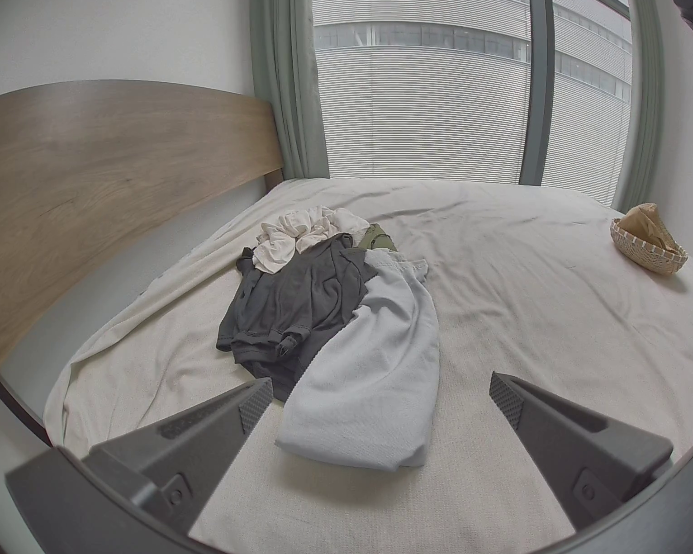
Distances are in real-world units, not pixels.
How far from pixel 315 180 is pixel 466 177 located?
95.2cm

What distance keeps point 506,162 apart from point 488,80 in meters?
0.539

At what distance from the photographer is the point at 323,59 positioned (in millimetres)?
1033

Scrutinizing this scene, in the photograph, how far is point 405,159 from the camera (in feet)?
4.279

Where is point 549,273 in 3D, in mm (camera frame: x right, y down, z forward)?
(434, -2, 391)

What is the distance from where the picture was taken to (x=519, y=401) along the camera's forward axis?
0.206 ft

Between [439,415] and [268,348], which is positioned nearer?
[439,415]

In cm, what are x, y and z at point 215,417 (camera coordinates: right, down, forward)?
(-4.2, 4.4, 6.3)

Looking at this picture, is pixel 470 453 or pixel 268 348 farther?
pixel 268 348

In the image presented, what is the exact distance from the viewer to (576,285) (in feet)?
1.132

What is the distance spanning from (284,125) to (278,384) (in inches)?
52.97

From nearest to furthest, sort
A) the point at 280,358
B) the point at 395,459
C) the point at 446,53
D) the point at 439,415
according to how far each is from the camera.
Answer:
the point at 395,459 → the point at 439,415 → the point at 280,358 → the point at 446,53

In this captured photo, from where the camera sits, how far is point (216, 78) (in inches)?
28.48

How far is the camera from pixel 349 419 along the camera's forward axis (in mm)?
177

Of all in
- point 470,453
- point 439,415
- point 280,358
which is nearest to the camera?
point 470,453

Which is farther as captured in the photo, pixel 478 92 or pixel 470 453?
pixel 478 92

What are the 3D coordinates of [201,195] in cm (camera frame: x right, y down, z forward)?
(-48.1, -25.8, 68.5)

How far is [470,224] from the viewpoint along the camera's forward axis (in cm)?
61.4

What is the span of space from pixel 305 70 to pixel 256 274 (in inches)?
47.33

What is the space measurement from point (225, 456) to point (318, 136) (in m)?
1.437

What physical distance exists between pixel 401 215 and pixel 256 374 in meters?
0.592

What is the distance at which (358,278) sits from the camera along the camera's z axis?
14.71 inches

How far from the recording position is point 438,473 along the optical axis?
0.169 meters
